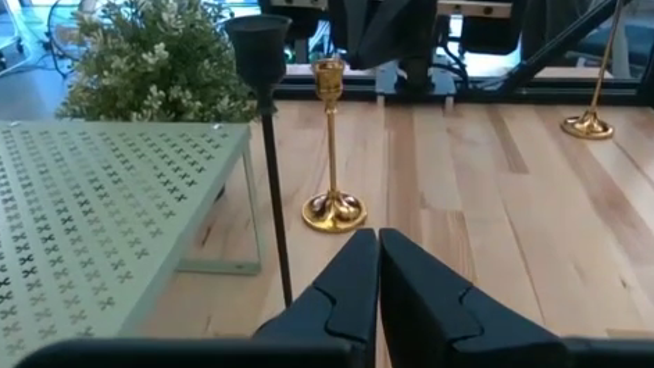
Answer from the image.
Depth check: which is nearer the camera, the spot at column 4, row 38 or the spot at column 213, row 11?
spot at column 213, row 11
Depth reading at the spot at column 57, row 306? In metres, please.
0.204
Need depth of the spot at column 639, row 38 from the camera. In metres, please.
0.686
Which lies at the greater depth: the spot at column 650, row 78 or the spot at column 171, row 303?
spot at column 650, row 78
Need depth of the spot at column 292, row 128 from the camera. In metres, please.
0.683
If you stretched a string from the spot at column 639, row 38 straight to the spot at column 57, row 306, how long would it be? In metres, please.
0.831
